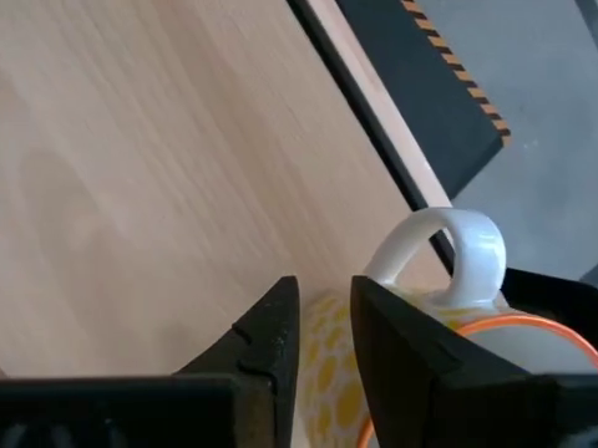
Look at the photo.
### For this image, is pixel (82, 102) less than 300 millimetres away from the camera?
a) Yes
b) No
a

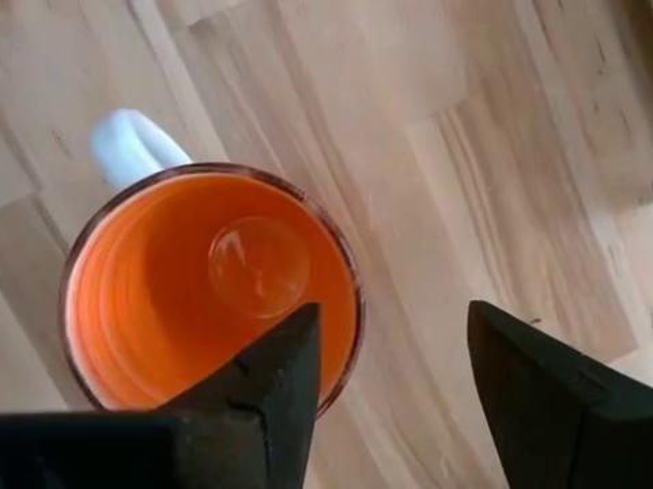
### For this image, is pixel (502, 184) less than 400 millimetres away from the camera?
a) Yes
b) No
a

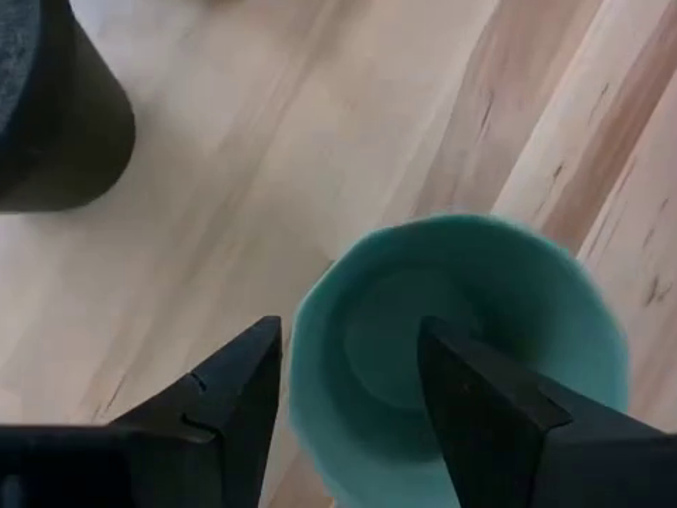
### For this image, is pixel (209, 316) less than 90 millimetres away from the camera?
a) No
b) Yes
a

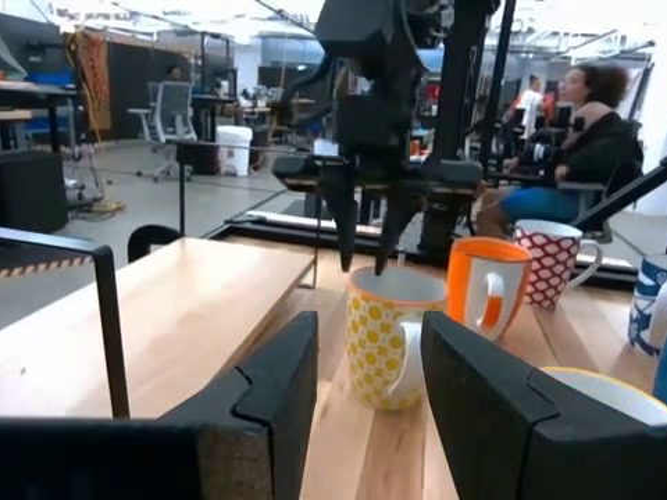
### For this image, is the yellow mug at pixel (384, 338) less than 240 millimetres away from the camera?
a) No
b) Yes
a

